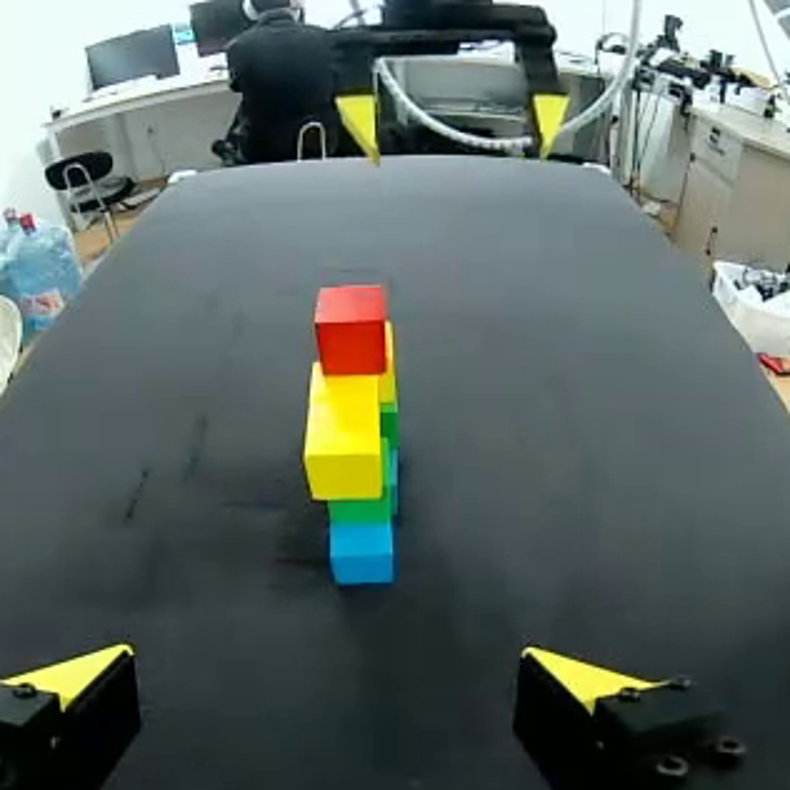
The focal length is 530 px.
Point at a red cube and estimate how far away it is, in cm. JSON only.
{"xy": [353, 313], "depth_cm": 22.5}
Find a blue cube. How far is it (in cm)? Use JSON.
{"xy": [358, 546], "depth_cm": 25.1}
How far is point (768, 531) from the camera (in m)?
0.250
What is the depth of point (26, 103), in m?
1.959
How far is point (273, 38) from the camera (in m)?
1.395
